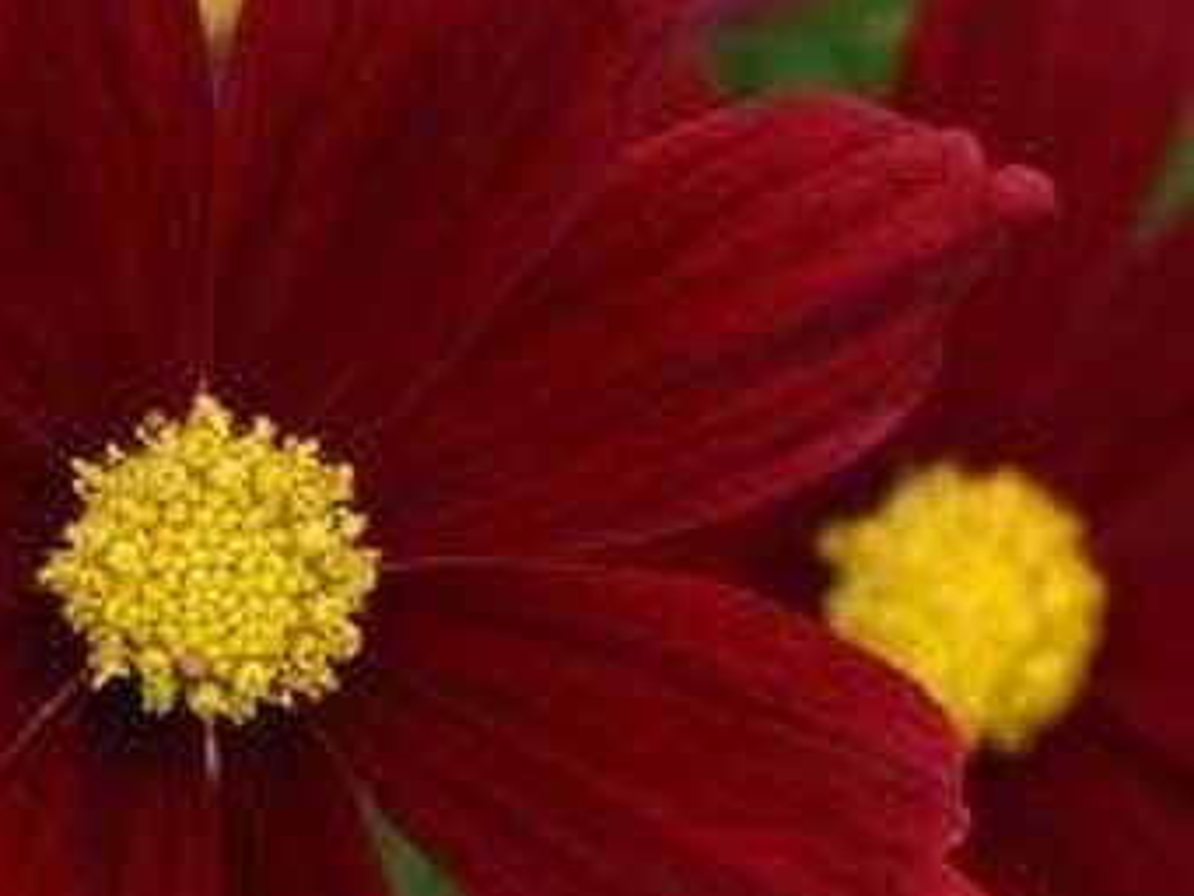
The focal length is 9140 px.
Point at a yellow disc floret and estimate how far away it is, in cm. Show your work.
Location: (215, 565)
Opposite edges: (78, 509), (358, 624)
Apparent size = √((358 − 78)² + (624 − 509)²) = 303 px
True size ≈ 1.3 cm
Depth = focal length × true size ÷ apparent size = 9140 × 1.3 ÷ 303 = 39.2 cm
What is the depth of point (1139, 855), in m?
0.406
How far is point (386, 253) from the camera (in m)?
0.380
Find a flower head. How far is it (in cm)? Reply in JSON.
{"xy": [148, 348], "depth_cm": 38.4}
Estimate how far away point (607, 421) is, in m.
0.377
